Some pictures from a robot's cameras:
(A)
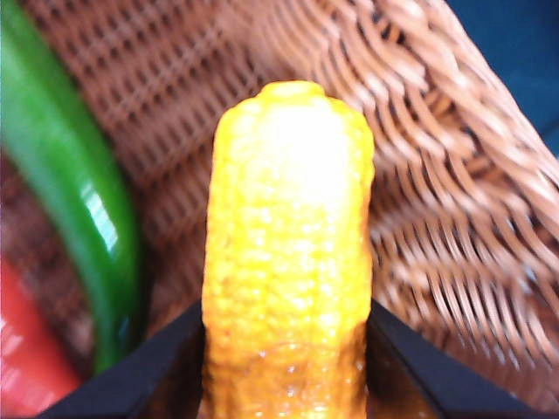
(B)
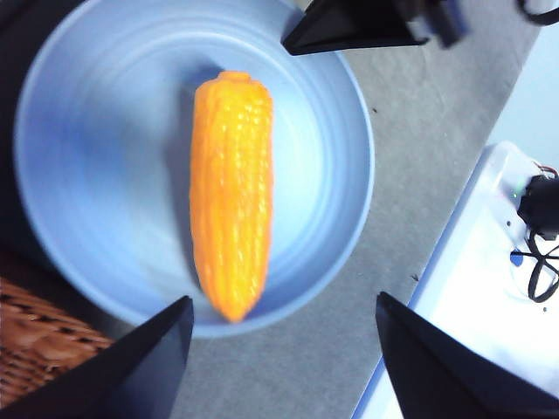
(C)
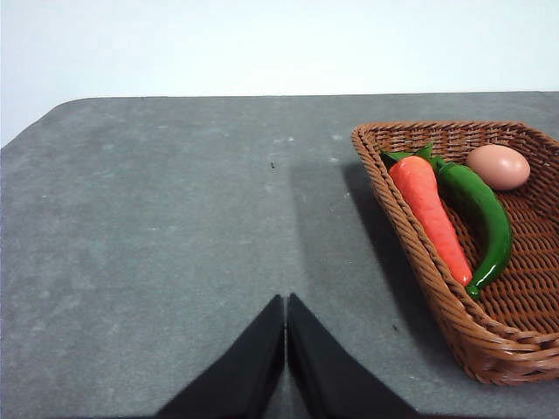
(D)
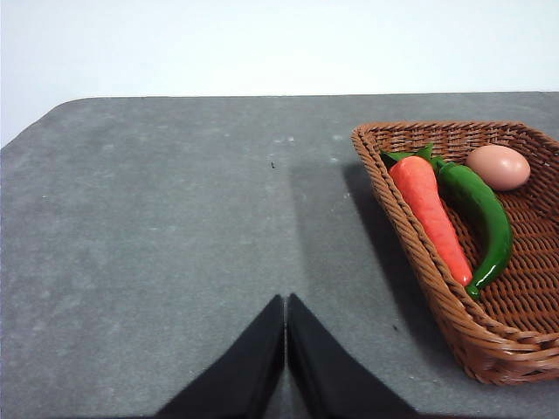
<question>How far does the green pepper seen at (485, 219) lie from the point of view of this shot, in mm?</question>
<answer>320 mm</answer>
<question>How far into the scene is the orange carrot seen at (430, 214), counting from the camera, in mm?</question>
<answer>313 mm</answer>
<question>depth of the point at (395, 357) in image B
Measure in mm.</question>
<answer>105 mm</answer>
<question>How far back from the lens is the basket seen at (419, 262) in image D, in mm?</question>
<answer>235 mm</answer>
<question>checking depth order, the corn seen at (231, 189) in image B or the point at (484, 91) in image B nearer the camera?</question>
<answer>the corn seen at (231, 189) in image B</answer>
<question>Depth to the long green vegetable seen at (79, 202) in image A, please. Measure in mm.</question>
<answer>114 mm</answer>
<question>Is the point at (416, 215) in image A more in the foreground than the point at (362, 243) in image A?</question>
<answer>nope</answer>
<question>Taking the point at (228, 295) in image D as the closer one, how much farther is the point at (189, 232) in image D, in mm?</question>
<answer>67 mm</answer>
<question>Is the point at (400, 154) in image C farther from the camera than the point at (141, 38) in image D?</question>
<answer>nope</answer>
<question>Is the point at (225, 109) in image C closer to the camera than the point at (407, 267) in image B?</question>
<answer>nope</answer>
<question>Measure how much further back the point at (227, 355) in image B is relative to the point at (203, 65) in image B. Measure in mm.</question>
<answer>49 mm</answer>
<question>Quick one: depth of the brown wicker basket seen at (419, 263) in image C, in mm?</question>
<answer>234 mm</answer>
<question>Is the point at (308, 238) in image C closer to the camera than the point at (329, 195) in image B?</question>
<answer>nope</answer>
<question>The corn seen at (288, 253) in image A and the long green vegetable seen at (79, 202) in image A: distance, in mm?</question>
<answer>68 mm</answer>
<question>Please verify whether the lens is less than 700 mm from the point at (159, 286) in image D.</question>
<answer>yep</answer>
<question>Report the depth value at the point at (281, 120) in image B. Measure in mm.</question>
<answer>284 mm</answer>
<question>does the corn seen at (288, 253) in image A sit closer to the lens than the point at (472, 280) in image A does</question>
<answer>yep</answer>
